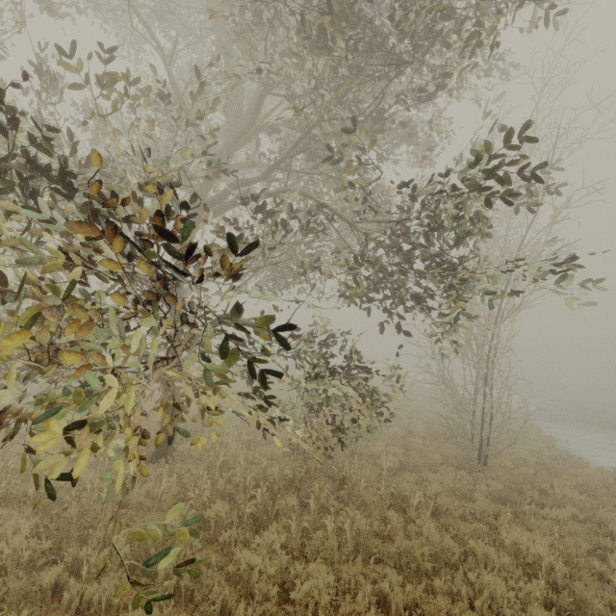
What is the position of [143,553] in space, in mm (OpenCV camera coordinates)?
(-2400, 3596, 4504)

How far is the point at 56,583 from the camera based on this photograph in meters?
4.02

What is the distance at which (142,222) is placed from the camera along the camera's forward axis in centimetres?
240

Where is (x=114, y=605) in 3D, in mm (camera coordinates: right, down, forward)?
(-2387, 3667, 3791)

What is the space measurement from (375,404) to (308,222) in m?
4.65

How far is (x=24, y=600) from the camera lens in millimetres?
3545

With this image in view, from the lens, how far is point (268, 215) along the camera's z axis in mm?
4957

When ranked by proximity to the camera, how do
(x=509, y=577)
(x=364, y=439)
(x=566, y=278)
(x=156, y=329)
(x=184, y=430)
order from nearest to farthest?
1. (x=156, y=329)
2. (x=184, y=430)
3. (x=566, y=278)
4. (x=509, y=577)
5. (x=364, y=439)

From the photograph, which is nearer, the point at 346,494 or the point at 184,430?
the point at 184,430

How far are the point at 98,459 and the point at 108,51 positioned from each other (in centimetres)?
785

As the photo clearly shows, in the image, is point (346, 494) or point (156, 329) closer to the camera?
point (156, 329)

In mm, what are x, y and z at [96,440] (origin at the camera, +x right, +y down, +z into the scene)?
(-1371, 859, 1999)

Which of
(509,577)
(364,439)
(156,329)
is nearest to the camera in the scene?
(156,329)

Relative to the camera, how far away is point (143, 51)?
384 inches

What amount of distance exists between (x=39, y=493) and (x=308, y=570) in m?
4.75

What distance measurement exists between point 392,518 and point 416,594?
198 centimetres

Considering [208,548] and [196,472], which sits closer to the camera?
[208,548]

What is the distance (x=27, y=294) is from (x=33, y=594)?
3584 millimetres

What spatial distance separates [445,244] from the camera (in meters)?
5.25

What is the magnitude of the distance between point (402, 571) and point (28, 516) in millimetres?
6195

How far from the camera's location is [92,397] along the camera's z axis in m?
1.82

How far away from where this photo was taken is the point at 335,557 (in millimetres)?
4668

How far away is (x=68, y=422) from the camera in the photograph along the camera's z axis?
26.7 ft
